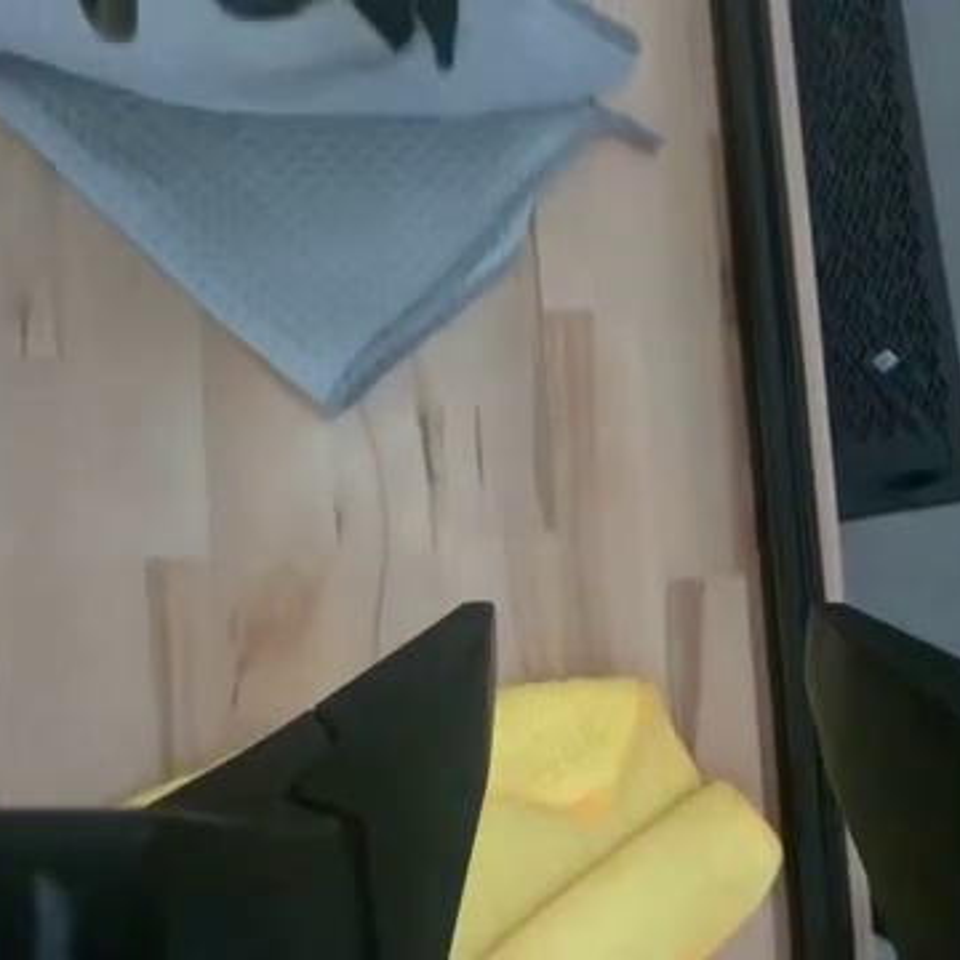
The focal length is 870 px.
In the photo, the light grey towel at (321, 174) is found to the left of the gripper.
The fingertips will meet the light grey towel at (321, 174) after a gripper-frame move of 4.2 inches left, 2.0 inches up and 10.0 inches forward.
